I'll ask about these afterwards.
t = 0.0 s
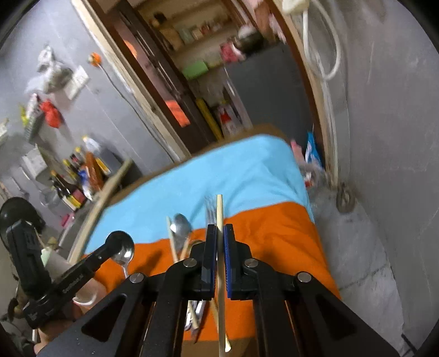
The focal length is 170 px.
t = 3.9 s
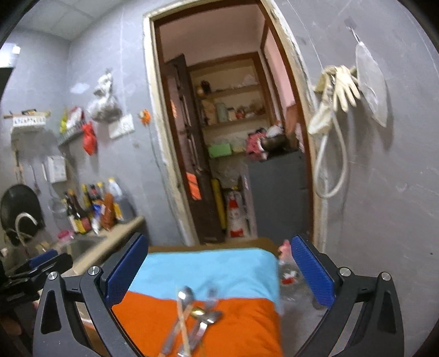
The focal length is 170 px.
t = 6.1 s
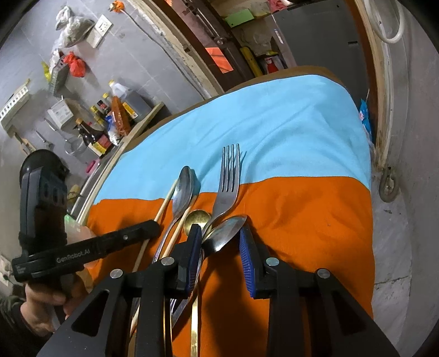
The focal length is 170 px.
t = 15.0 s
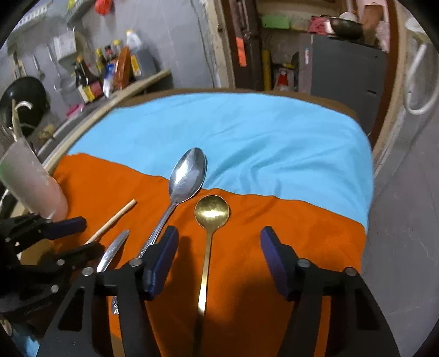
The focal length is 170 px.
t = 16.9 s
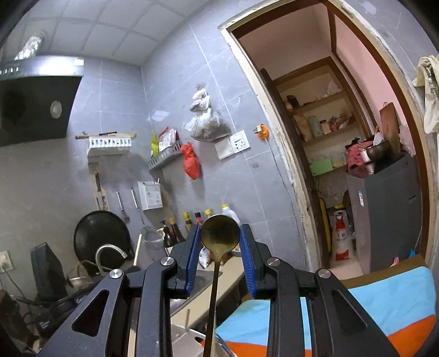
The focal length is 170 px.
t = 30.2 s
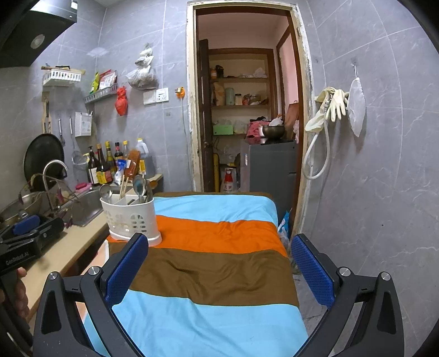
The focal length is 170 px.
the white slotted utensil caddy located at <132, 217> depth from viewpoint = 40.1 centimetres.
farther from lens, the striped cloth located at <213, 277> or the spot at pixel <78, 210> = The spot at pixel <78, 210>.
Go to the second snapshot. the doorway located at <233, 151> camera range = 197.1 centimetres.
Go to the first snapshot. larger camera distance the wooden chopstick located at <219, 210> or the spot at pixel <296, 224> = The spot at pixel <296, 224>.
